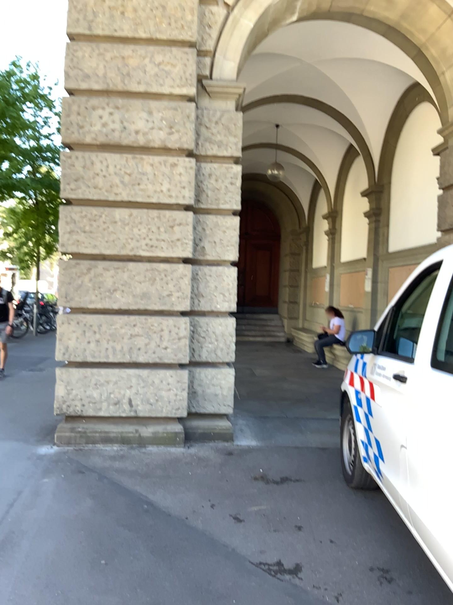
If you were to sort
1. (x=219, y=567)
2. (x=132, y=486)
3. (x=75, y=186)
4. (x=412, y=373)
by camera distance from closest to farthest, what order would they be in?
(x=412, y=373) < (x=219, y=567) < (x=132, y=486) < (x=75, y=186)

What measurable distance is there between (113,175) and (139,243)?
681mm

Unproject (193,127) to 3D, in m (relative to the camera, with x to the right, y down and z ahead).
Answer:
(-0.33, -1.68, 4.92)

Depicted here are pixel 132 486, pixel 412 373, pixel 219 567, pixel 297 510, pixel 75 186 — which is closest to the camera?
pixel 412 373

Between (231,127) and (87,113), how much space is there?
136 cm

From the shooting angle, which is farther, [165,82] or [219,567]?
[165,82]

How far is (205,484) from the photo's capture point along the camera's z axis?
3.96 m

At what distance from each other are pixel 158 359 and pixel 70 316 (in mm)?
908

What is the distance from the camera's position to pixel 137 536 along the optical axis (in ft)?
10.0

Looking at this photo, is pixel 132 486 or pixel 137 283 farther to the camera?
pixel 137 283

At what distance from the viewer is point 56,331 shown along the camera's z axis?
4801 millimetres

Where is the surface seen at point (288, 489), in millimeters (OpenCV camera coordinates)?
(466, 1454, 3920)

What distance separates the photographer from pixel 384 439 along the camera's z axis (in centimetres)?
305

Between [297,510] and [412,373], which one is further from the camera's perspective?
[297,510]

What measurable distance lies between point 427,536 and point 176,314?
309 cm

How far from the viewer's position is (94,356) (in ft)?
15.7

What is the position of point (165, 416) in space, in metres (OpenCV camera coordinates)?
(-0.60, 1.11, 4.88)

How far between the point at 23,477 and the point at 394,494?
274 cm

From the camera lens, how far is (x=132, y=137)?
476cm

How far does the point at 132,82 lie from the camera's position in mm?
4719

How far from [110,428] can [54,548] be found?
1.98m

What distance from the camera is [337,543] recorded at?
10.1 feet

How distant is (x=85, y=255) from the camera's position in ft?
15.6
